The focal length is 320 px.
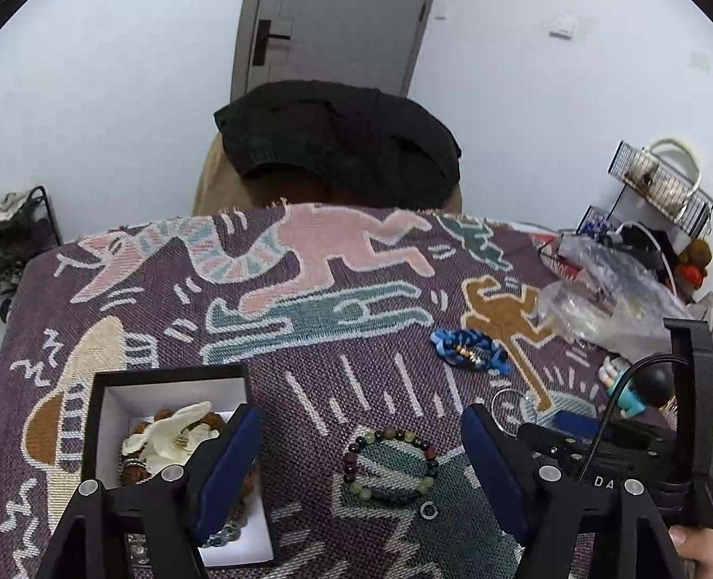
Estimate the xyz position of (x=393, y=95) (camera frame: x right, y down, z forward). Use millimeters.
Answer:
(77, -419, 600)

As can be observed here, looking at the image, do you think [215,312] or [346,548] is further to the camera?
[215,312]

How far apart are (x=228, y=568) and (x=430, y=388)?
8.15 inches

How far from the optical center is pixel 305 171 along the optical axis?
534 millimetres

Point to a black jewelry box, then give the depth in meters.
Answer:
[101, 417], 0.138 meters

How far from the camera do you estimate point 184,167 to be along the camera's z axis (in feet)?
4.41

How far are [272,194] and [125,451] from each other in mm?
472

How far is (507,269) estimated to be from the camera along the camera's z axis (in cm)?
43.8

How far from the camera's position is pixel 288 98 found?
503mm

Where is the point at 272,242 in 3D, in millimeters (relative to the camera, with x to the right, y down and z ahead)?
(-96, -55, 361)

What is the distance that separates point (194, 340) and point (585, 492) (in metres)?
0.28

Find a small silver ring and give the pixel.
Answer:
(428, 508)

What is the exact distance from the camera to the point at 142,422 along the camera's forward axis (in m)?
0.18

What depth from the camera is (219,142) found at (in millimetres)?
487

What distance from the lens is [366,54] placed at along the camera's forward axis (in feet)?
4.20

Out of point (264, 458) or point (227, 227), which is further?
point (227, 227)

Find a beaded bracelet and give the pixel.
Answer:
(388, 464)

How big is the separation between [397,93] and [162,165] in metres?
1.24

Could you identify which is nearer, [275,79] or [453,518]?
[453,518]

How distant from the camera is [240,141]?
0.46 m

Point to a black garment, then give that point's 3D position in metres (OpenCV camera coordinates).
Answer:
(341, 141), at (-0.028, -0.275, 0.551)

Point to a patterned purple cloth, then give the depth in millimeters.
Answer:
(305,324), 288 millimeters
